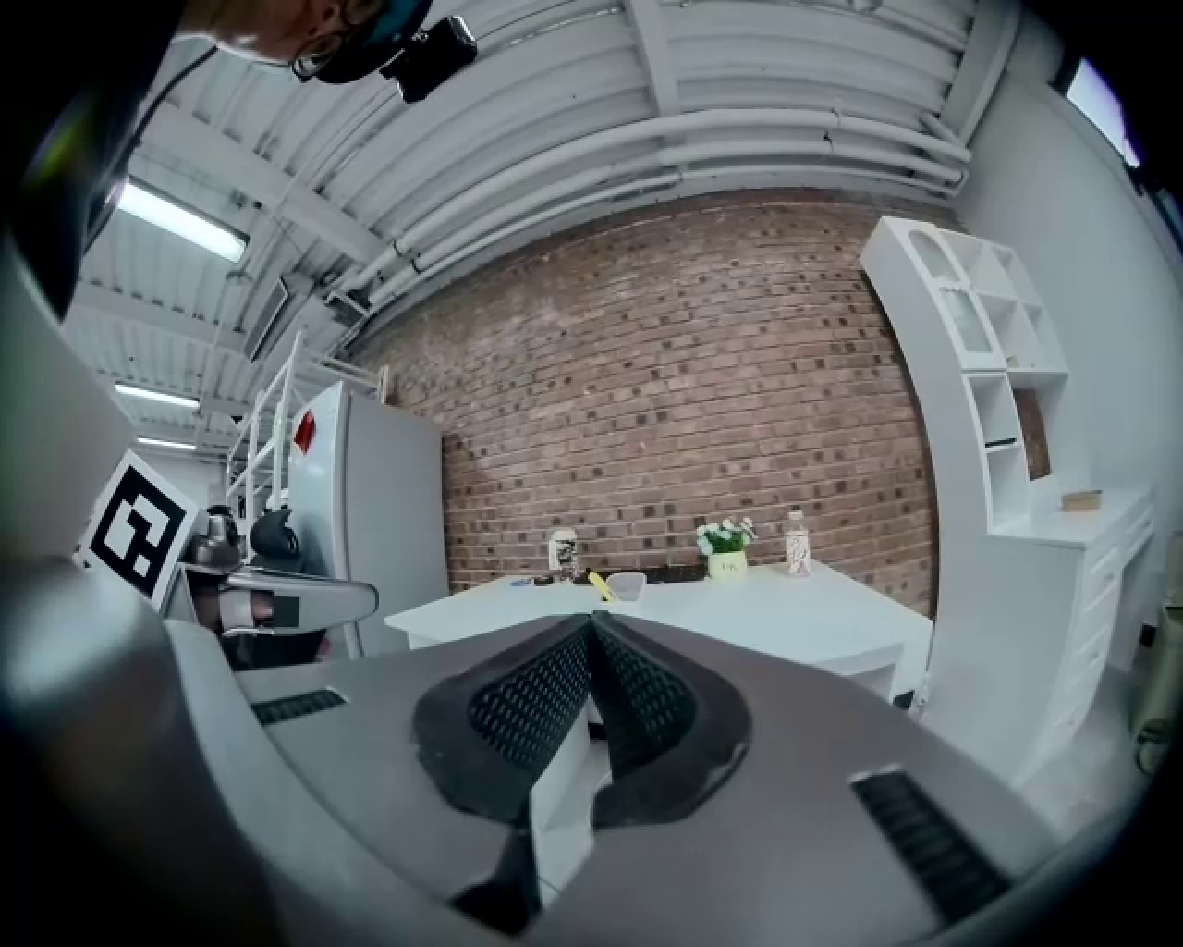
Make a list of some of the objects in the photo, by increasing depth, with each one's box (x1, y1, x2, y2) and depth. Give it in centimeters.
- clear glass bottle: [786, 509, 811, 577]; 63.4 cm
- clear plastic bowl: [606, 572, 647, 603]; 64.3 cm
- white flower pot: [708, 549, 749, 581]; 76.2 cm
- white refrigerator: [288, 383, 449, 658]; 85.0 cm

